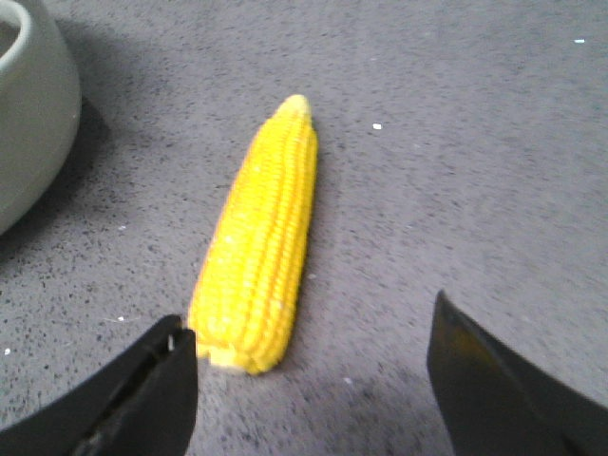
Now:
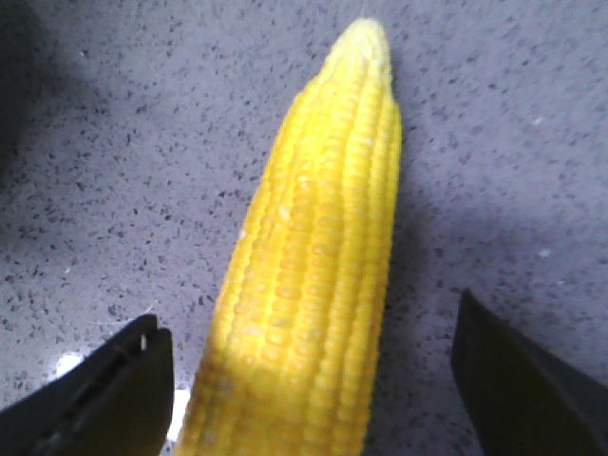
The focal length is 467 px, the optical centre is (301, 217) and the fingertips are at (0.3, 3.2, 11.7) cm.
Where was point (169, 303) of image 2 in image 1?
[186, 242]
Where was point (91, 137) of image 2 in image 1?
[139, 159]
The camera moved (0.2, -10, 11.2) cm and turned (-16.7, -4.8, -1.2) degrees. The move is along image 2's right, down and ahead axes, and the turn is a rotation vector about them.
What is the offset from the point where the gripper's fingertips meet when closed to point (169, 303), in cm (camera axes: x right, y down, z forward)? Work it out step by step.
In image 1: (186, 242)
Lens distortion: small
With the camera's turn undone = (186, 242) rotated by (16.7, 4.8, 1.2) degrees = (225, 102)
Shift in y = 102 - 303 = -201 px
Pixels from centre = 102 - 217 = -115 px
Depth = (focal length * move down - pixels from centre * move ahead) / shift = (467 * (-10) - (-115) * 11.2) / (-201) = (-4670 - (-1288)) / (-201) = -3382 / (-201) = 16.8 cm
Right of the camera = (x - centre x) * depth / focal length = (169 - 301) * 16.8 / 467 = -4.7 cm
Down from the camera = (y - centre y) * depth / focal length = (303 - 217) * 16.8 / 467 = 3.1 cm
From the fingertips = (right, down, depth) - fingertips = (-4.7, 3.1, 16.8) - (0.3, 3.2, 11.7) = (-5.0, -0.1, 5.1) cm
Between the fingers? no
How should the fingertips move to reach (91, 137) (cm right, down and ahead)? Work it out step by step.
In image 1: (139, 159)
Lens distortion: small
With the camera's turn undone = (139, 159) rotated by (16.7, 4.8, 1.2) degrees = (173, 11)
Shift in y = 11 - 137 = -126 px
Pixels from centre = 11 - 217 = -206 px
Depth = (focal length * move down - pixels from centre * move ahead) / shift = (467 * (-10) - (-206) * 11.2) / (-126) = (-4670 - (-2307.2)) / (-126) = -2362.8 / (-126) = 18.8 cm
Right of the camera = (x - centre x) * depth / focal length = (91 - 301) * 18.8 / 467 = -8.5 cm
Down from the camera = (y - centre y) * depth / focal length = (137 - 217) * 18.8 / 467 = -3.2 cm
From the fingertips = (right, down, depth) - fingertips = (-8.5, -3.2, 18.8) - (0.3, 3.2, 11.7) = (-8.8, -6.4, 7.1) cm
Between the fingers? no
